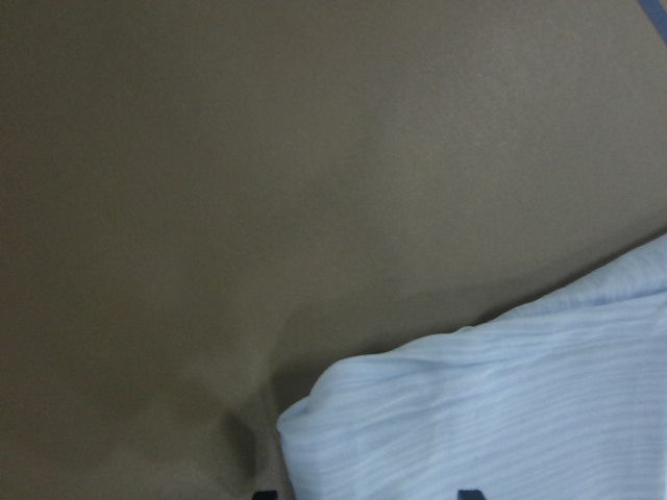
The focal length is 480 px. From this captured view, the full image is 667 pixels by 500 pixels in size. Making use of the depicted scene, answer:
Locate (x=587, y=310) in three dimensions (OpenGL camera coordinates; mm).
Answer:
(101, -23, -194)

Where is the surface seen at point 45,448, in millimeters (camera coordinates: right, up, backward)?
(-82, -56, -137)

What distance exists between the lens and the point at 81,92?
134 mm

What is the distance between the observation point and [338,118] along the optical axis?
0.531 ft

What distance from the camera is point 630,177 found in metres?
0.21

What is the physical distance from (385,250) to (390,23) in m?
0.08

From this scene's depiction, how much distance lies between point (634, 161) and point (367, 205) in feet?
0.43

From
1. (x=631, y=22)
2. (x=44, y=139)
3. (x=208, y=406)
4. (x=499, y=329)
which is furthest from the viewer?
(x=631, y=22)

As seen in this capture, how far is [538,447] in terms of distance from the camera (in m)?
0.20

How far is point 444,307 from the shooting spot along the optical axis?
18.2 centimetres

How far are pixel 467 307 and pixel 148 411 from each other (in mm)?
117

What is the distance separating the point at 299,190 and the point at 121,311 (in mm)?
66

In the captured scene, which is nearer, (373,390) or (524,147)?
(373,390)

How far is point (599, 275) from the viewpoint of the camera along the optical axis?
0.659 ft

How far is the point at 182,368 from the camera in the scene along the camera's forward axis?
0.15m

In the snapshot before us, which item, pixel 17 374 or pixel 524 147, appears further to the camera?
pixel 524 147

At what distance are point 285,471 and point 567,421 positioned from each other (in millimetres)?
118

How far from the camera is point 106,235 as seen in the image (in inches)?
5.47

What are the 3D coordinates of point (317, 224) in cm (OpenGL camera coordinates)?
(-0.6, 1.0, -16.2)

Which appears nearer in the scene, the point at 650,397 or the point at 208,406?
the point at 208,406

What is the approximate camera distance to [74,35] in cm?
13.2

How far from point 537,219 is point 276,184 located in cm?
10.8

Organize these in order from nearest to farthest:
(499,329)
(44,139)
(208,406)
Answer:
(44,139) < (208,406) < (499,329)
